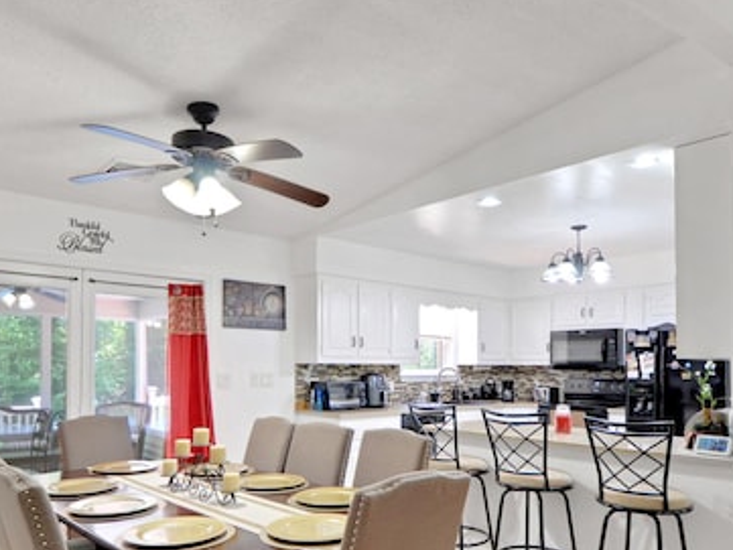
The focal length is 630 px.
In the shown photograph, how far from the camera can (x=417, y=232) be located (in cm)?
513

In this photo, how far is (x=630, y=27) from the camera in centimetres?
288

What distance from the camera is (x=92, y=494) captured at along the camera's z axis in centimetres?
263

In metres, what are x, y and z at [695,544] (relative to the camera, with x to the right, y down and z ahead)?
(1.49, 1.22, 2.72)

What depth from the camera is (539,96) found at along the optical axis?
3406mm

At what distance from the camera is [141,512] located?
2307 mm

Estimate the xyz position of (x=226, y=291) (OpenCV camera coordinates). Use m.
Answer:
(-1.12, 0.15, 5.04)

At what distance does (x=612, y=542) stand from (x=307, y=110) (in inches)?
106

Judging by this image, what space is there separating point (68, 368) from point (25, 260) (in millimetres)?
751

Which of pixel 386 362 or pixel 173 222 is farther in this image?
pixel 386 362

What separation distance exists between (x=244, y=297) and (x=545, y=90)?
9.37 feet

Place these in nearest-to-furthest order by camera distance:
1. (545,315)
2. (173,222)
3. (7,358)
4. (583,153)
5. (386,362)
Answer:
(583,153)
(7,358)
(173,222)
(386,362)
(545,315)

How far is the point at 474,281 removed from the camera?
667 cm

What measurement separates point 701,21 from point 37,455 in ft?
14.3

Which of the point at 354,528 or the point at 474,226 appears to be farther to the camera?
the point at 474,226

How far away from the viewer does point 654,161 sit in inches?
133

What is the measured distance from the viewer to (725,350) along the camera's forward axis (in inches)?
109

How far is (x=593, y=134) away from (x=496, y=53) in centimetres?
72

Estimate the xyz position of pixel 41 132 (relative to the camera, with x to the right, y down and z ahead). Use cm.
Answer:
(-170, -73, 339)

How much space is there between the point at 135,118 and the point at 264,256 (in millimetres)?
2163

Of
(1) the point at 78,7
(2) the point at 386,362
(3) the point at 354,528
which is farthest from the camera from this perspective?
(2) the point at 386,362

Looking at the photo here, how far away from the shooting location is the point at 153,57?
9.17ft
